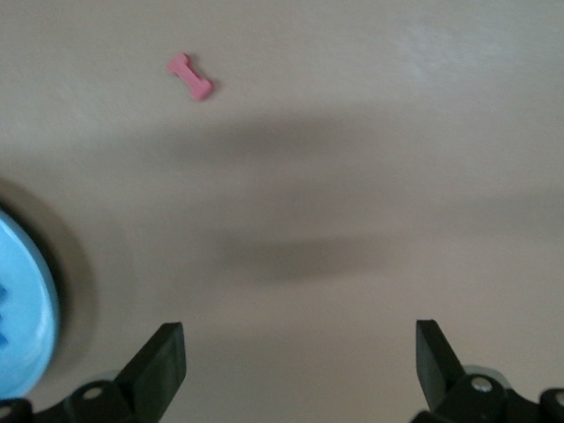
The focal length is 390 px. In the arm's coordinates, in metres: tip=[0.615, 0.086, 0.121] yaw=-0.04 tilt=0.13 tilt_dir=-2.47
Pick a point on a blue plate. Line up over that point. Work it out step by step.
Blue plate: pixel (27, 293)
Where the gripper would land: (327, 233)
Offset right in the picture: about -0.232 m
Offset up in the picture: about -0.050 m
Picture right, in the arm's axes = (cos(yaw), sin(yaw)) = (cos(-0.04), sin(-0.04)) = (0.999, -0.040)
Picture up, in the arm's axes = (-sin(yaw), cos(yaw)) = (0.040, 0.999)
Move = offset right * picture right + offset up * picture up = -0.232 * (0.999, -0.040) + (-0.050) * (0.040, 0.999) = (-0.234, -0.041) m
New position = tip + move = (0.615, 0.086) + (-0.234, -0.041) = (0.381, 0.045) m
Length of the move = sqrt((-0.234)^2 + (-0.041)^2) = 0.238 m
Already lined up (within 0.02 m)? 0.238 >= 0.02, so no
